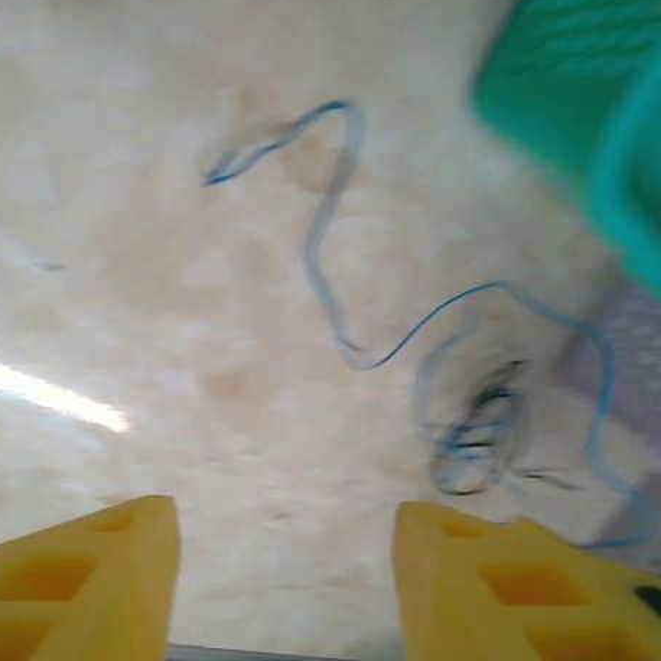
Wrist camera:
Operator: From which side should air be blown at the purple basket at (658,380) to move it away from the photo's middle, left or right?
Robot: Left.
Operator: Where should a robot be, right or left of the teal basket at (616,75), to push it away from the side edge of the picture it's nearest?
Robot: Right.
